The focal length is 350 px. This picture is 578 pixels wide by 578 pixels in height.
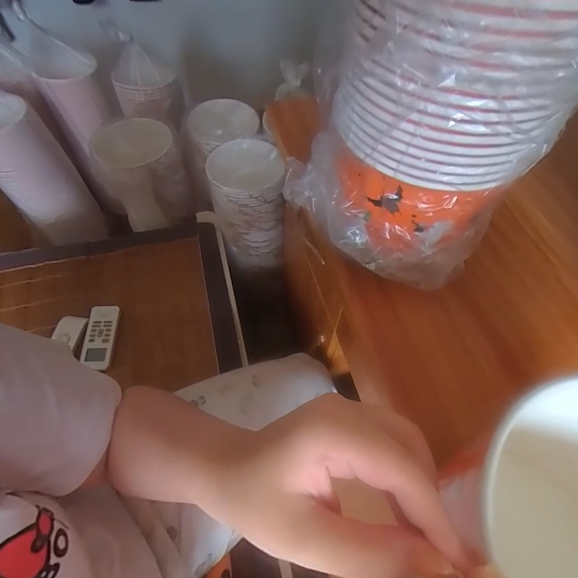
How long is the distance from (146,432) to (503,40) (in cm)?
35.3

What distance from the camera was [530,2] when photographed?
163mm

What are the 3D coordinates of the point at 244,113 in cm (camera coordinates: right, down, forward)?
(-10.9, -43.3, 85.3)

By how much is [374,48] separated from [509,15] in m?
0.068

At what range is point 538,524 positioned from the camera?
0.251m

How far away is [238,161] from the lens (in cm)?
75.5

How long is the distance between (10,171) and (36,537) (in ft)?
2.934

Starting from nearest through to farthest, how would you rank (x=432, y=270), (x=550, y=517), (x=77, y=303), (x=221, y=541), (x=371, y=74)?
(x=371, y=74)
(x=550, y=517)
(x=432, y=270)
(x=221, y=541)
(x=77, y=303)

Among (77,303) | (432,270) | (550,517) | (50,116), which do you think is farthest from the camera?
(50,116)

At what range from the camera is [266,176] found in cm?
72.4

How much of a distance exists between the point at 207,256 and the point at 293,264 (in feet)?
0.784

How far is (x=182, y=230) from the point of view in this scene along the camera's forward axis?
2.753 ft

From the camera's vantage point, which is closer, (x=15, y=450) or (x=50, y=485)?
(x=15, y=450)

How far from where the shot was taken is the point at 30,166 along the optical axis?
0.837m

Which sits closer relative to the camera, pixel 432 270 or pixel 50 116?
pixel 432 270

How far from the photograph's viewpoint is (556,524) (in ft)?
0.800

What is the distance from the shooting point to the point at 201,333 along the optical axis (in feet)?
2.325

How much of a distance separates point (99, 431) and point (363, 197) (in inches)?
12.27

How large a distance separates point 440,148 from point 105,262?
0.743m

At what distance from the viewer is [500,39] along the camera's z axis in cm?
17.4

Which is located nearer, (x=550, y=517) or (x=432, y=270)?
(x=550, y=517)

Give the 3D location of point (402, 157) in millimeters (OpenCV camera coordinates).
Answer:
(81, -94, 247)

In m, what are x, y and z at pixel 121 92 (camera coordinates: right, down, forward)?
(-0.446, -0.523, 0.919)
